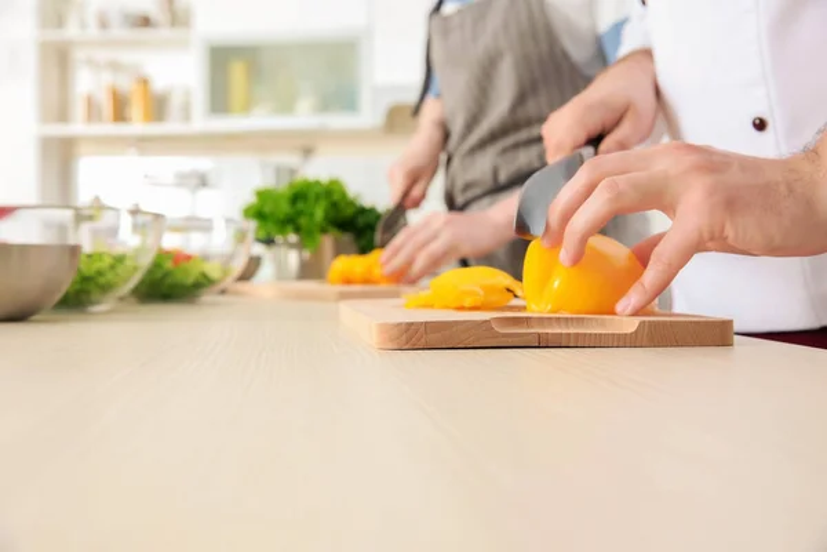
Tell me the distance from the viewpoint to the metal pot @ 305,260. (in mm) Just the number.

2355

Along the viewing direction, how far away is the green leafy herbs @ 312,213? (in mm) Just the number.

2260

